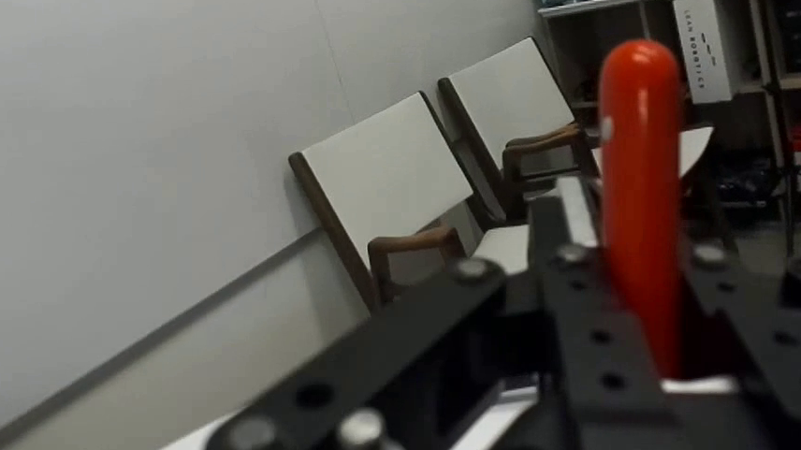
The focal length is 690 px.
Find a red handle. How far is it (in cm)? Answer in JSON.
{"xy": [637, 90], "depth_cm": 11.5}
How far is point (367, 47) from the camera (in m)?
1.890
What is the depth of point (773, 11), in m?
2.194
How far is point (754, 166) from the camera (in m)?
2.422
